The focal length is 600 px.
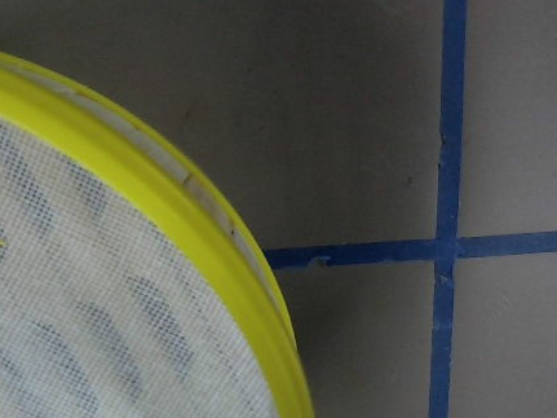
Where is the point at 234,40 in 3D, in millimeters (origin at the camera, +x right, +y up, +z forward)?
(-18, 68, 249)

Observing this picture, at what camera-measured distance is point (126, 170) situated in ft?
0.377

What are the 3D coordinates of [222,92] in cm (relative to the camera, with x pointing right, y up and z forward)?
(-2.3, 4.8, 25.3)

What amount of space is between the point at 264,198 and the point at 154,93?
0.064 metres

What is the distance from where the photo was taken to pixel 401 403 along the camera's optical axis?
0.297 m

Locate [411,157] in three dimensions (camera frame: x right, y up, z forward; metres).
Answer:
(0.058, 0.022, 0.268)

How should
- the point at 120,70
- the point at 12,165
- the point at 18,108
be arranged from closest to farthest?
the point at 18,108 < the point at 12,165 < the point at 120,70

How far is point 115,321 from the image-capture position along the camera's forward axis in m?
0.148

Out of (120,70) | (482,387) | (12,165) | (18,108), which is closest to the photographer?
(18,108)

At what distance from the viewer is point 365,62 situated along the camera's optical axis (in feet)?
0.842

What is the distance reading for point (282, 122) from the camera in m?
0.259

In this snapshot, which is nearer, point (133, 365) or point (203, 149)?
point (133, 365)

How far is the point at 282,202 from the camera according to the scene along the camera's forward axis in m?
0.267

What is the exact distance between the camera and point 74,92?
0.423 feet

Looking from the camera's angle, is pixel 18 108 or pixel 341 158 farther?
pixel 341 158

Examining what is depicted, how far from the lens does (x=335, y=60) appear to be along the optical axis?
0.837ft

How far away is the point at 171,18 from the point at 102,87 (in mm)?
39

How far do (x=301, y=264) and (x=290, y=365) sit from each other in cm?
14.8

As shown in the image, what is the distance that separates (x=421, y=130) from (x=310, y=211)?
0.195 feet

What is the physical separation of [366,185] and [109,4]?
0.130m

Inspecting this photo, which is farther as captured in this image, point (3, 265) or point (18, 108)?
point (3, 265)

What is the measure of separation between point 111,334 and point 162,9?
14.6cm

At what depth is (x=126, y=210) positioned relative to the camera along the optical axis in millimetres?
138
